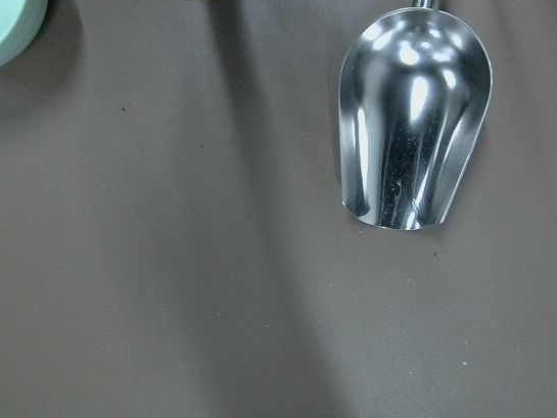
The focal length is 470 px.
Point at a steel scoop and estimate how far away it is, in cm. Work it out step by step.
Pixel: (415, 83)
Opposite edges: (340, 78), (491, 78)
Apparent size = 491 − 340 = 151 px
Physical size ≈ 9.5 cm
Distance = focal length × physical size / apparent size = 470 × 9.5 / 151 = 29.6 cm
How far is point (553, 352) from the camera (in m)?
0.33
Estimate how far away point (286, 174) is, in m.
0.34
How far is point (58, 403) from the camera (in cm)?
34.3
